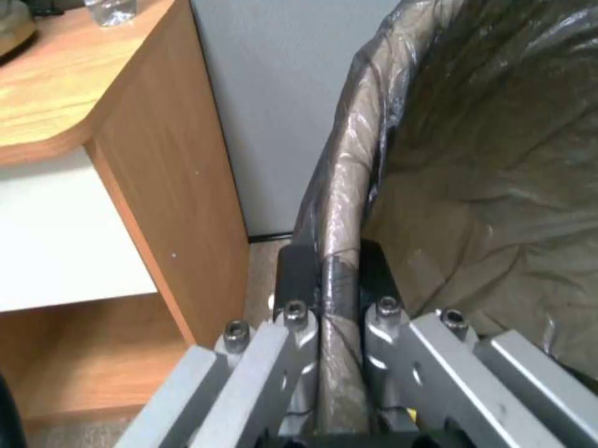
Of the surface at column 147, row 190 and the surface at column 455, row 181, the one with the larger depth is the surface at column 147, row 190.
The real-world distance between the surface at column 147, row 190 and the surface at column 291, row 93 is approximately 30.1 centimetres.
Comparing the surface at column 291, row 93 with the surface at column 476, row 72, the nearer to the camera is the surface at column 476, row 72.
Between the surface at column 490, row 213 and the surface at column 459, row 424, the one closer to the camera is the surface at column 459, row 424.
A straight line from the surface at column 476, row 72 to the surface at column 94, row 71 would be 33.1 centimetres long.
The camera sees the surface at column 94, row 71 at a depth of 29.8 centimetres.
